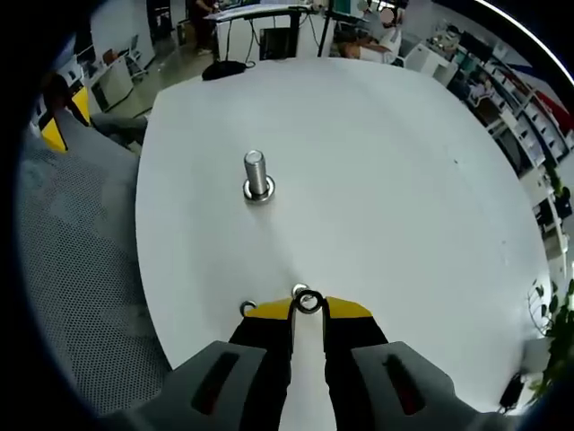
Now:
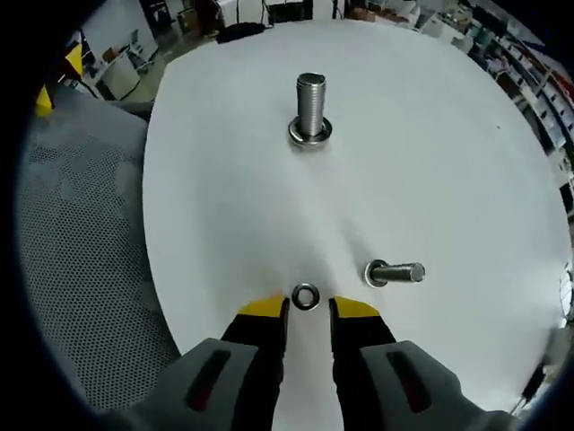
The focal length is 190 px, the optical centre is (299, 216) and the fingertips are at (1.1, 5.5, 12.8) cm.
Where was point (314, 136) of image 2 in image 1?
[260, 195]
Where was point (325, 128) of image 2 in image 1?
[270, 186]
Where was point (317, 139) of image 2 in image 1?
[263, 196]
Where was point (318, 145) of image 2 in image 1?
[265, 200]
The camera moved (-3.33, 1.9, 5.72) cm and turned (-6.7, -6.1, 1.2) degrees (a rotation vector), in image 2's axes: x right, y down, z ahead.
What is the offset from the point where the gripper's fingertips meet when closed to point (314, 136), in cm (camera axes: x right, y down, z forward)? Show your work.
Same point in image 1: (260, 195)
Lens distortion: too large to triangulate
Depth by eye ≈ 14.6 cm
Right of the camera ≈ 1.2 cm
Down from the camera ≈ -6.5 cm
Offset = (right, down, depth) - fingertips = (1.2, -6.5, 14.6) - (1.1, 5.5, 12.8) = (0.1, -12.0, 1.8) cm
Would closing now pinch that exact spot? no
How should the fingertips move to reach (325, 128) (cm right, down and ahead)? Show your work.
Same point in image 1: (270, 186)
Lens distortion: too large to triangulate
Depth by eye ≈ 14.8 cm
Right of the camera ≈ 2.1 cm
Down from the camera ≈ -7.4 cm
Offset = (right, down, depth) - fingertips = (2.1, -7.4, 14.8) - (1.1, 5.5, 12.8) = (1.0, -12.9, 2.0) cm
Would closing now pinch that exact spot? no
